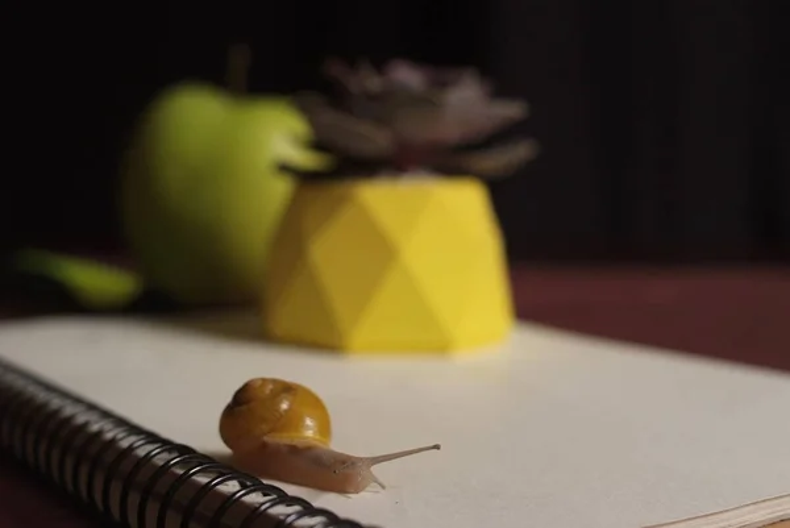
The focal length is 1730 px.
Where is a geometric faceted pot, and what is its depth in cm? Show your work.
Location: (389, 269)
Opposite edges: (267, 269), (504, 266)
Size in pixels = sqrt((504 - 267)^2 + (269 - 266)^2) = 237 px
True size ≈ 7.2 cm
Depth = focal length * true size / size in pixels = 1730 * 7.2 / 237 = 52.6 cm
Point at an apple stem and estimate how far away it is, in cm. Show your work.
Location: (237, 67)
Opposite edges: (236, 92), (240, 44)
Size in pixels = sqrt((240 - 236)^2 + (92 - 44)^2) = 48 px
True size ≈ 1.8 cm
Depth = focal length * true size / size in pixels = 1730 * 1.8 / 48 = 64.9 cm
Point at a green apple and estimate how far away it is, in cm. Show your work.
Location: (210, 190)
Opposite edges: (173, 298), (241, 95)
Size in pixels = sqrt((241 - 173)^2 + (298 - 95)^2) = 214 px
True size ≈ 7.6 cm
Depth = focal length * true size / size in pixels = 1730 * 7.6 / 214 = 61.4 cm
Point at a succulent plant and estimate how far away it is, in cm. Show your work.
Location: (414, 123)
Opposite edges: (298, 104), (535, 144)
Size in pixels = sqrt((535 - 298)^2 + (144 - 104)^2) = 240 px
True size ≈ 7.3 cm
Depth = focal length * true size / size in pixels = 1730 * 7.3 / 240 = 52.6 cm
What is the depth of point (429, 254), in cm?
52.3
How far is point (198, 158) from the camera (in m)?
0.616
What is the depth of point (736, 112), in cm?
86.6
